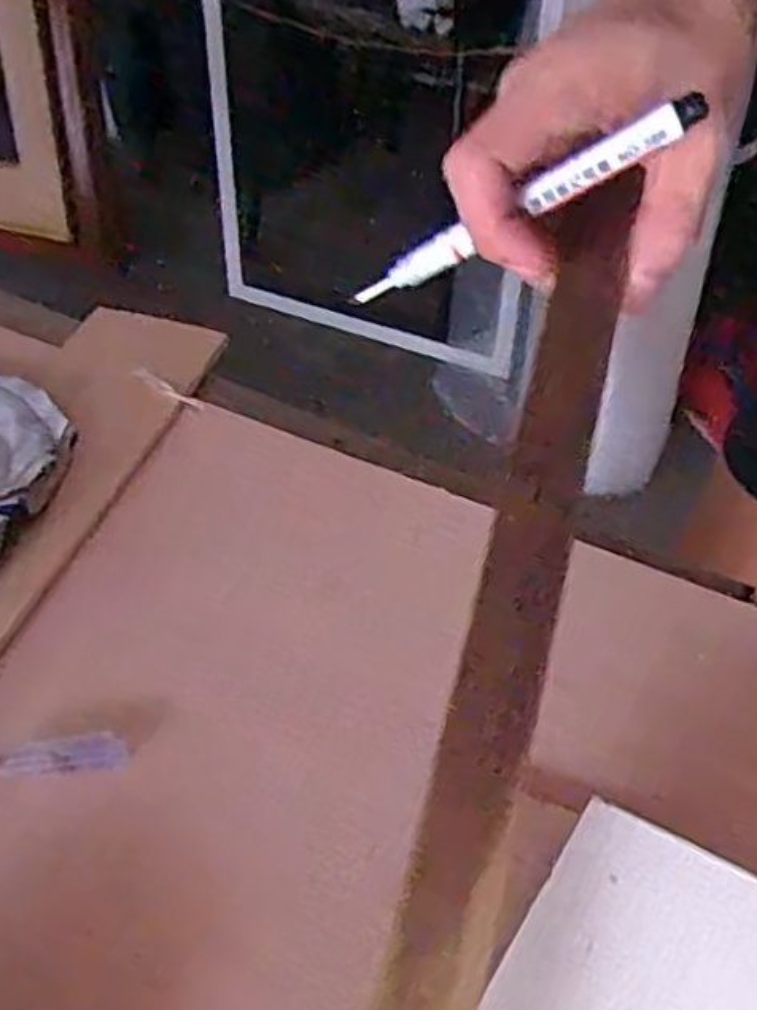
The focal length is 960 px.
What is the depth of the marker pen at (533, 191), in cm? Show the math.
Edge pixels: (352, 300), (706, 102)
Actual size parallel to the image plane ≈ 13.6 cm
Size in the image = √((706 - 352)² + (300 - 102)²) = 406 px
Distance = focal length × actual size / size in the image = 960 × 13.6 / 406 = 32.2 cm
